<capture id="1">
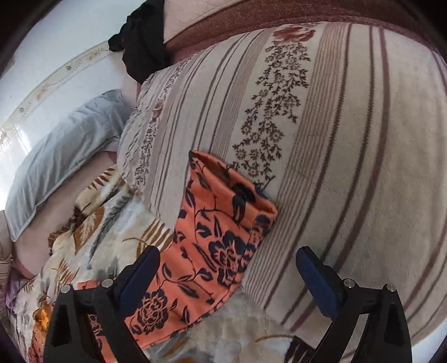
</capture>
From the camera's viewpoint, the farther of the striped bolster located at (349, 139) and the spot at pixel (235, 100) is the spot at pixel (235, 100).
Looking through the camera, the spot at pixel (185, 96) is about 22 centimetres away.
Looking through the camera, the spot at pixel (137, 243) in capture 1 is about 30 centimetres away.
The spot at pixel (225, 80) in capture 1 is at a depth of 17 centimetres.
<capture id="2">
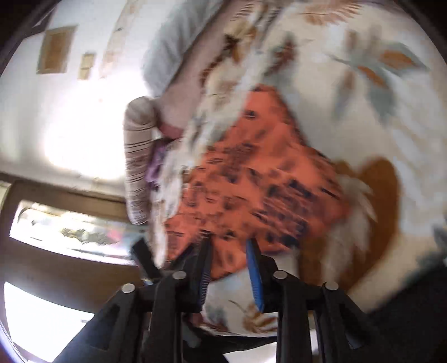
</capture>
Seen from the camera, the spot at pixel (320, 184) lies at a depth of 15 centimetres.
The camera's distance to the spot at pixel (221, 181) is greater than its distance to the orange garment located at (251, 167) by 6 centimetres.
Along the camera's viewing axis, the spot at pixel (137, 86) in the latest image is 72 centimetres out.
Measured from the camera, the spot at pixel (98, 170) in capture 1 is 43 centimetres away.
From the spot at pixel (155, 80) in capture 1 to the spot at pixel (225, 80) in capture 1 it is 32 centimetres.
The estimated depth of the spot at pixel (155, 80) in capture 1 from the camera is 36 centimetres.
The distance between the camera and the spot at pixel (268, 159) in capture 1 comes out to 13 centimetres.
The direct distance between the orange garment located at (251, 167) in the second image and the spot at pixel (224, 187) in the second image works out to 7 centimetres.
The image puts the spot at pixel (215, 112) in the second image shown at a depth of 44 centimetres.
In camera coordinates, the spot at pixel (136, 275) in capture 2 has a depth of 103 centimetres.
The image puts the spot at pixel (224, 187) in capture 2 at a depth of 28 centimetres.
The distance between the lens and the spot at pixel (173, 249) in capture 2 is 47 centimetres.
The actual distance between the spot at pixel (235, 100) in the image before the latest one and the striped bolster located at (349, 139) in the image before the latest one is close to 12 centimetres.
